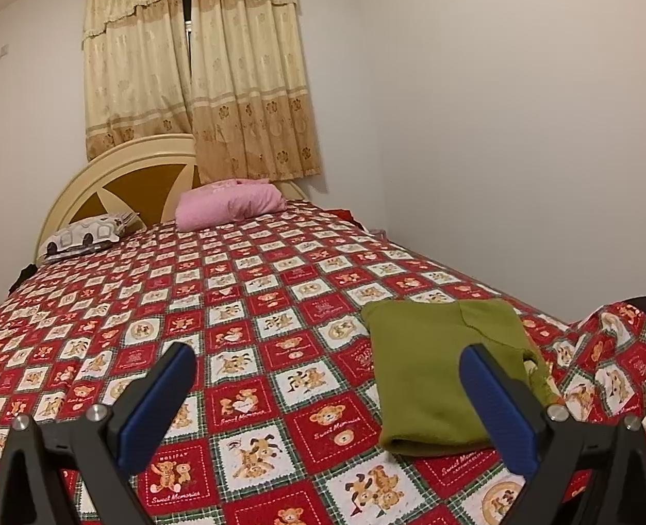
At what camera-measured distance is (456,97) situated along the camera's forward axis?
1.382 meters

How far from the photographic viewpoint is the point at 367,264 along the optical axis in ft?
2.542

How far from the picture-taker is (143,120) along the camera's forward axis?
61.61 inches

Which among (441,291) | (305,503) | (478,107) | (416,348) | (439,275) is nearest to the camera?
(305,503)

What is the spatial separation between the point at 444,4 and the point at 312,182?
145.4 centimetres

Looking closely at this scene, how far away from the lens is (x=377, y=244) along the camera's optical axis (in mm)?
951

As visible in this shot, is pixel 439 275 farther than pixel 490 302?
Yes

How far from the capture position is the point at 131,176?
1.610 metres

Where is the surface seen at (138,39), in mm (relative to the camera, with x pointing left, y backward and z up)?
(1173, -1360, 1402)

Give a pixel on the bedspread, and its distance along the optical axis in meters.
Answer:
(211, 316), 0.612 meters

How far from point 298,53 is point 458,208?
142.8 centimetres

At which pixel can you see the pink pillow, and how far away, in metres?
[231, 206], 1.424 metres

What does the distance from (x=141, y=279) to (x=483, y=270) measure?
1.606m

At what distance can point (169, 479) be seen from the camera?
0.248 meters

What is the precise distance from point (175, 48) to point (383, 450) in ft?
7.198

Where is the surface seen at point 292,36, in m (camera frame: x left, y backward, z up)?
(0.205, -1.703, 1.506)

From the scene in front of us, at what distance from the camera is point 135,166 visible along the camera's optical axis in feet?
5.258

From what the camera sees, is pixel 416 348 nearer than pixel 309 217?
Yes

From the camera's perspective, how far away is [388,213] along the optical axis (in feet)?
7.603
